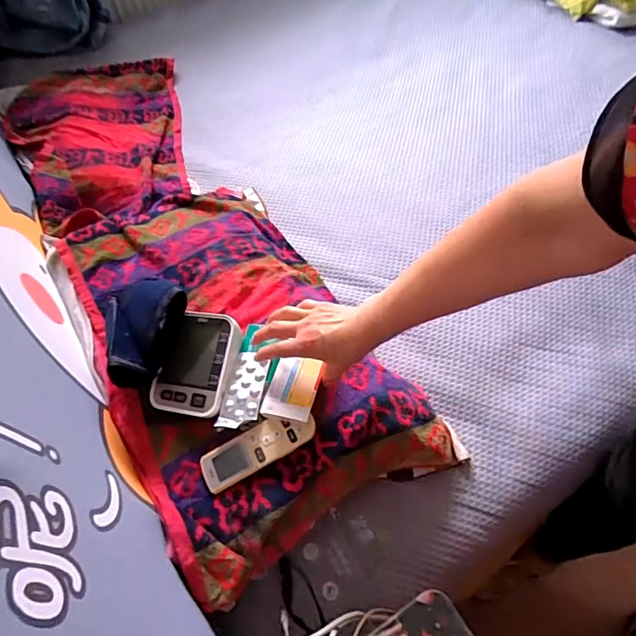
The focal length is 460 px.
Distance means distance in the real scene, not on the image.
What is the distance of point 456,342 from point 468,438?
164 mm

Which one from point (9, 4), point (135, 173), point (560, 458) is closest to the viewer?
point (560, 458)

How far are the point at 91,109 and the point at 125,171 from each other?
0.814 ft

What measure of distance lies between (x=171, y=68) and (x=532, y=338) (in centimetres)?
119.3

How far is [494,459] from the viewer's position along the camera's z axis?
0.73 meters

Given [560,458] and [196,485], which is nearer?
[196,485]

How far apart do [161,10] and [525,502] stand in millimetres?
1755

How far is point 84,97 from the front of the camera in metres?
1.14

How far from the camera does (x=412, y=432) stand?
657 millimetres

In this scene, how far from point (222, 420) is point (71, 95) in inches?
38.90

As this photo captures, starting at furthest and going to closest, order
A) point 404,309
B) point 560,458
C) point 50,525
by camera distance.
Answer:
point 560,458 > point 404,309 > point 50,525

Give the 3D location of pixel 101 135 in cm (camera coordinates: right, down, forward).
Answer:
(-52.8, -44.6, 106.9)

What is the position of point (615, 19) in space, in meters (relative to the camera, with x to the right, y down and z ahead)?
(0.865, -0.873, 1.325)

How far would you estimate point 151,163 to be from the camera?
1043 millimetres

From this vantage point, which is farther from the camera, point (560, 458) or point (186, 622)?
point (560, 458)

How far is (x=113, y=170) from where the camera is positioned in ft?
3.38

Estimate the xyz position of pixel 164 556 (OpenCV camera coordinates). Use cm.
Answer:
(-17.8, 27.4, 53.4)

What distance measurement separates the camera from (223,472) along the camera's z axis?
0.60m

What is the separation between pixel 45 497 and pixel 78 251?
1.762 feet

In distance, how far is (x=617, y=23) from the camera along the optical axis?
1.33 metres

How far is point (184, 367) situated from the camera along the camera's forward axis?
677 mm

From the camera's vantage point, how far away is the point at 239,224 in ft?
2.73
